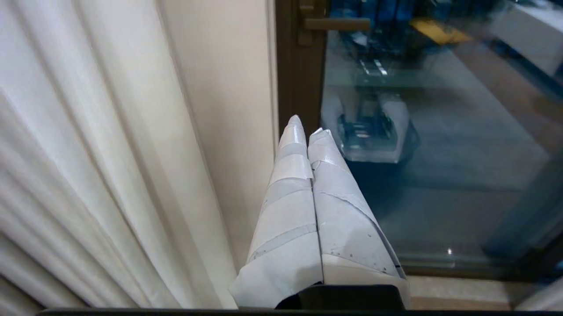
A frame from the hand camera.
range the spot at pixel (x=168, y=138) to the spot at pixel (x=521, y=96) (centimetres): 83
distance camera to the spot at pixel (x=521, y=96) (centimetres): 70
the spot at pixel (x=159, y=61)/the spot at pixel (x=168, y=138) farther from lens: spot at pixel (x=168, y=138)
